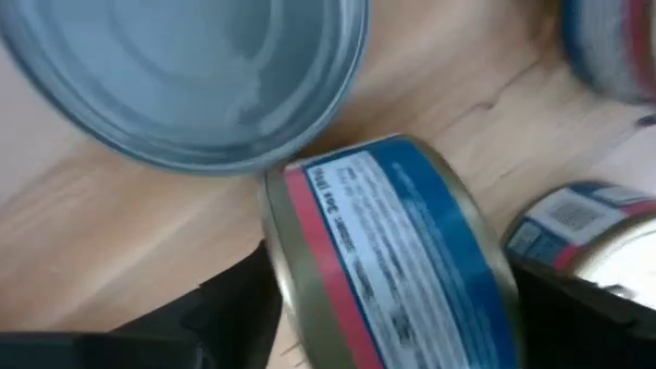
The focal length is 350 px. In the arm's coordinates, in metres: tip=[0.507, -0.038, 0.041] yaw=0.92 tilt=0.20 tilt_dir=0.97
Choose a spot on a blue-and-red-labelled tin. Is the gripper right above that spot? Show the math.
Blue-and-red-labelled tin: pixel (386, 256)
Where the gripper would land: (386, 257)
Offset right in the picture ~ -0.010 m
Offset up in the picture ~ 0.019 m
Picture right, in the arm's axes = (cos(yaw), sin(yaw)) = (cos(0.92), sin(0.92)) = (0.606, 0.796)
Picture up, in the arm's axes = (-sin(yaw), cos(yaw)) = (-0.796, 0.606)
Move = offset right * picture right + offset up * picture up = -0.010 * (0.606, 0.796) + 0.019 * (-0.796, 0.606) = (-0.021, 0.004) m
Target = tip + move = (0.507, -0.038) + (-0.021, 0.004) = (0.486, -0.034) m
Length of the move = sqrt((-0.021)**2 + 0.004**2) = 0.021 m
Lined up (within 0.02 m)? 0.021 >= 0.02, so no
